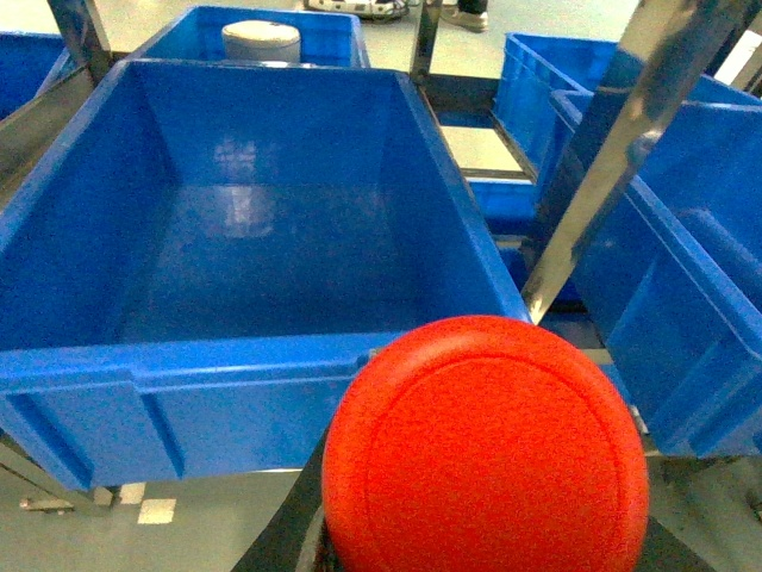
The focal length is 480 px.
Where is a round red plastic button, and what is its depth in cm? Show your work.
Position in the image: (487, 447)
Edge pixels: (325, 443), (641, 443)
Size in the image = 641 - 325 = 316 px
True size ≈ 4.2 cm
Distance from the camera = focal length * true size / size in the image = 480 * 4.2 / 316 = 6.4 cm
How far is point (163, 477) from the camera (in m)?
0.368
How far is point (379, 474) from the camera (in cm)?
6.1
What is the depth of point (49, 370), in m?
0.260
